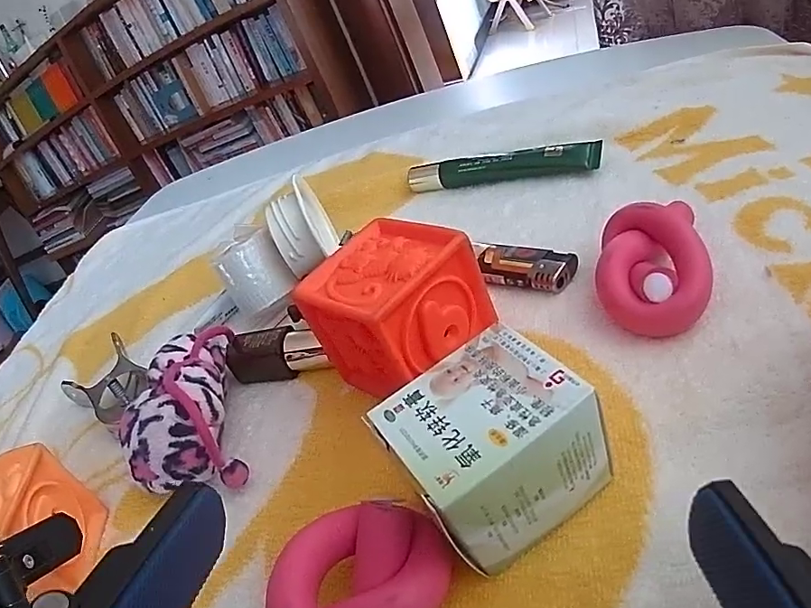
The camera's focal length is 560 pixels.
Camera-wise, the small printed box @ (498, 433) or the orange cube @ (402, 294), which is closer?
The small printed box

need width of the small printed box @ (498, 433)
Roughly 2.0 in

